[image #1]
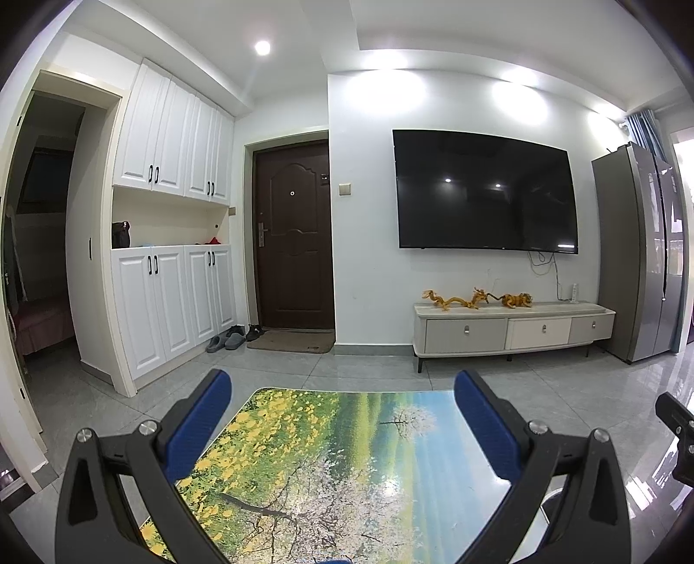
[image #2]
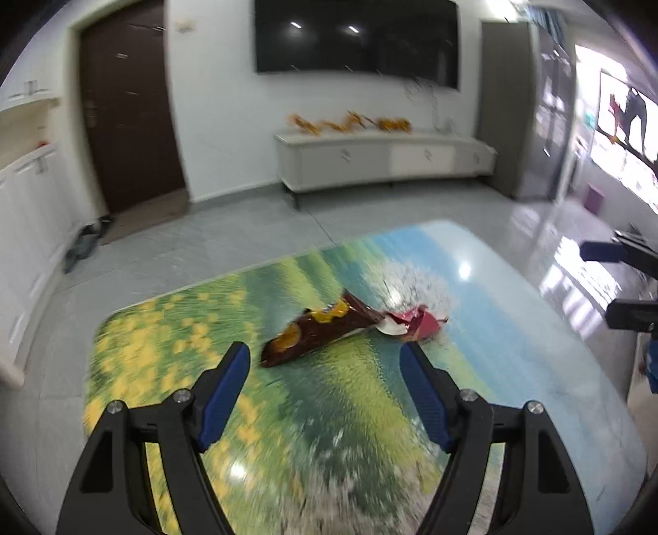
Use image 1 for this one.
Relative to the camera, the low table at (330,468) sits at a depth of 0.38m.
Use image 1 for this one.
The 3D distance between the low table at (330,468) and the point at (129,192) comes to 1.93m.
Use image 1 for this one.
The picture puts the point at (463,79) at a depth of 1.54m.
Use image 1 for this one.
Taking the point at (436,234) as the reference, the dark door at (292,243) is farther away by 0.90m.
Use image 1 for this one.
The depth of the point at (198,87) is 1.58m.
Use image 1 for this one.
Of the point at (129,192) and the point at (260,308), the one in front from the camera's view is the point at (129,192).
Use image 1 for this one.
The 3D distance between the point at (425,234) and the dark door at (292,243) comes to 1.40m.
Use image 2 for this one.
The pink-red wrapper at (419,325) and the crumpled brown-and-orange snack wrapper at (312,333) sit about 0.09m from each other.
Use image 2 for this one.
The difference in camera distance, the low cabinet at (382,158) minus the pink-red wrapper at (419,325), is 1.20m.
